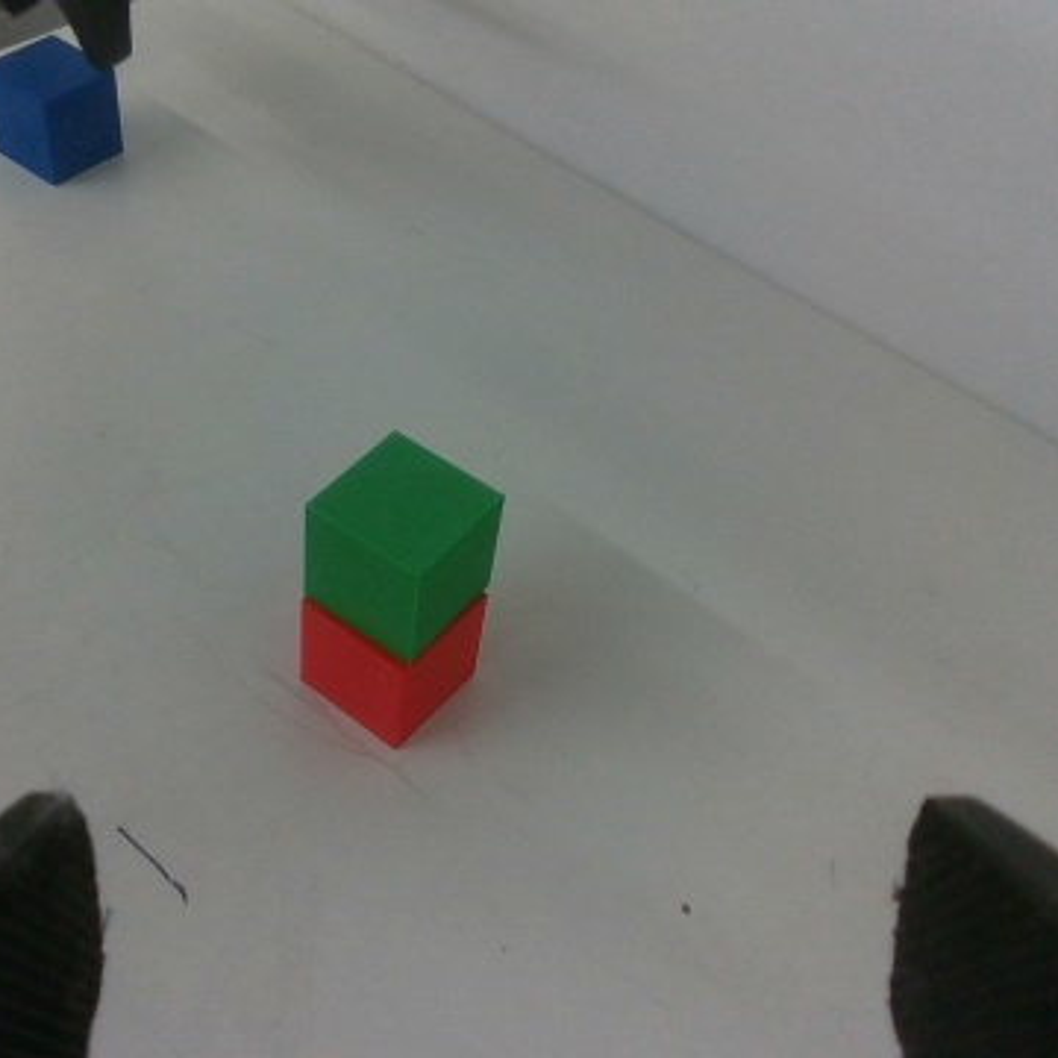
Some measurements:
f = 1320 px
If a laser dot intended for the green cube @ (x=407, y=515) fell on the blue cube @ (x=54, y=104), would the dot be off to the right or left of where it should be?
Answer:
left
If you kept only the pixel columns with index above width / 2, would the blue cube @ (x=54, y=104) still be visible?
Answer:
no
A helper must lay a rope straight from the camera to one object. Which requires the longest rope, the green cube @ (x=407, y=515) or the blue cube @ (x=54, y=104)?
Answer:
the blue cube
